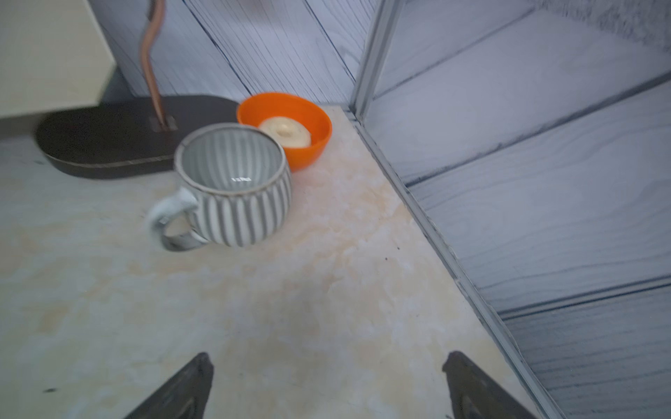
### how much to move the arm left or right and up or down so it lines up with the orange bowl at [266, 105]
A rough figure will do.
4 in to the left and 3 in up to line up with the orange bowl at [266, 105].

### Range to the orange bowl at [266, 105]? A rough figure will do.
I'd say 13 in.

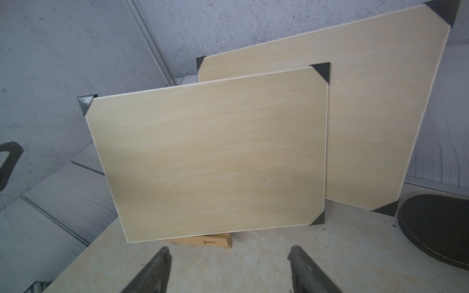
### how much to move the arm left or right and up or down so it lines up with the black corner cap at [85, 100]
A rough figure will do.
10 in to the left and 2 in up to line up with the black corner cap at [85, 100].

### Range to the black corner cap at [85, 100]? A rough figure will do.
I'd say 11 in.

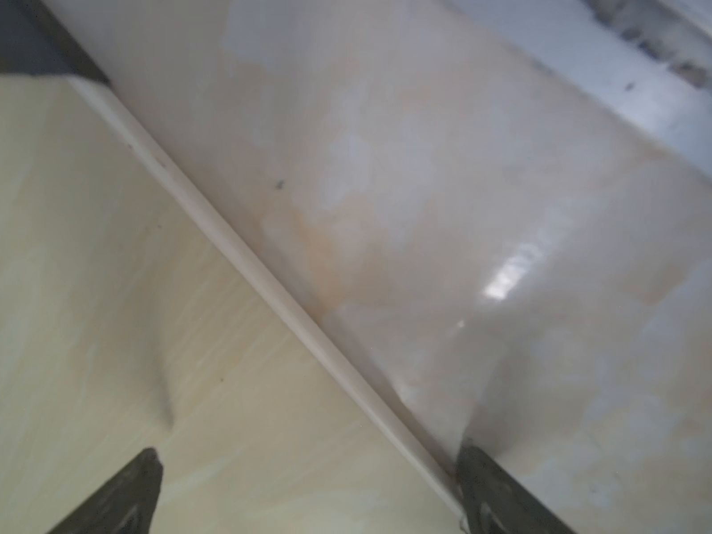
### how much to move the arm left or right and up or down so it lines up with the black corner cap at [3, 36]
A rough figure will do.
3 in to the left and 4 in up to line up with the black corner cap at [3, 36].

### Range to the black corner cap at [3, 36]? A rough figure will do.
I'd say 3 in.

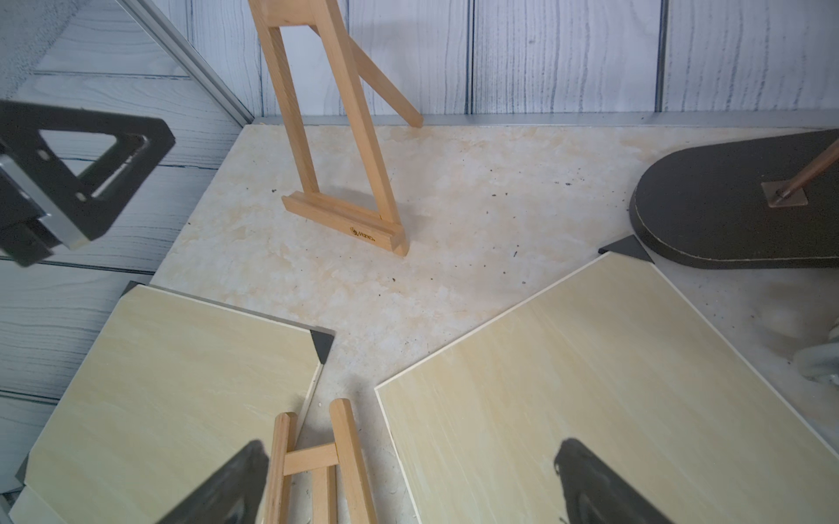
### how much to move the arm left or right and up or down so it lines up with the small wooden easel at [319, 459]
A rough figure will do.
4 in to the left and 7 in down to line up with the small wooden easel at [319, 459].

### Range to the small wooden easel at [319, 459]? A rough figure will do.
I'd say 11 in.

